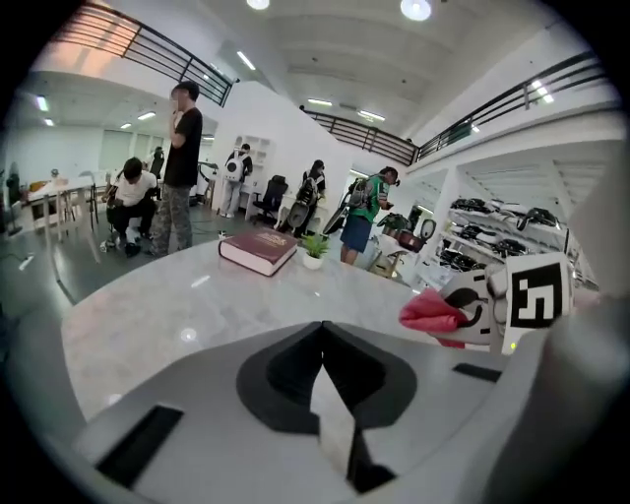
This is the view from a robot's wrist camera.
Do you have the small potted plant in sight?
Answer:
yep
How far back from the lens is the spot at pixel [395, 145]? Answer in a sentence.
Answer:
The camera sees the spot at pixel [395, 145] at a depth of 3.87 metres.
Determine whether the spot at pixel [370, 325] is located at a distance greater than 0.5 metres from the camera.
Answer:
nope
Determine whether the spot at pixel [345, 177] or the red cloth is closer to the camera. Answer in a sentence.
Answer:
Checking the spot at pixel [345, 177] against the red cloth, the one with less depth is the red cloth.
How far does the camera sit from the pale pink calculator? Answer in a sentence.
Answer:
I can't tell, because I don't see any pale pink calculator.
